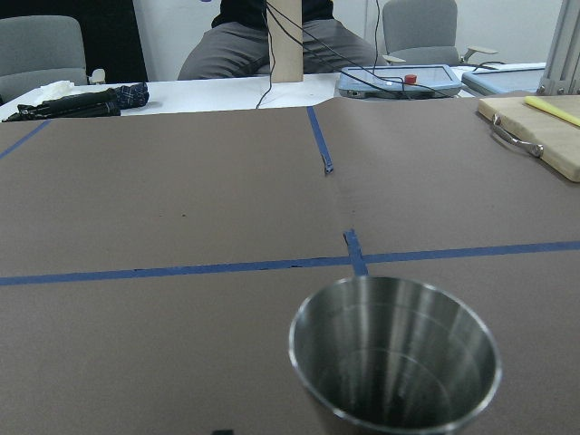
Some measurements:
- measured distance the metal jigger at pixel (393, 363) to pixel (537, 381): 10.5cm
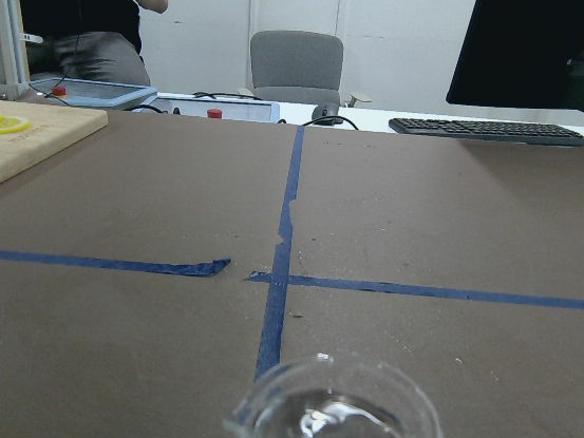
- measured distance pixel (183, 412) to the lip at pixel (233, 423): 2.2cm
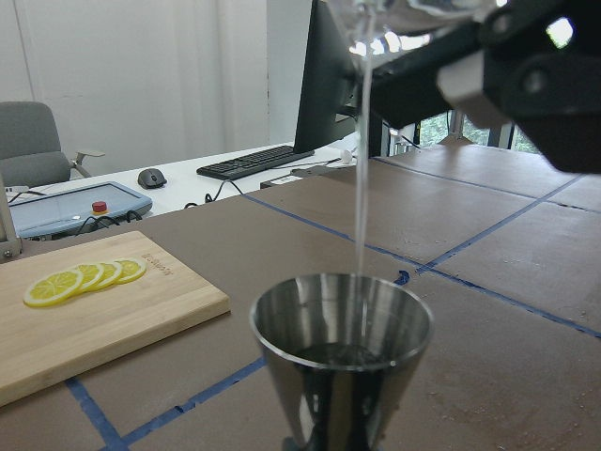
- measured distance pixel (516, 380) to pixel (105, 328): 36.5cm
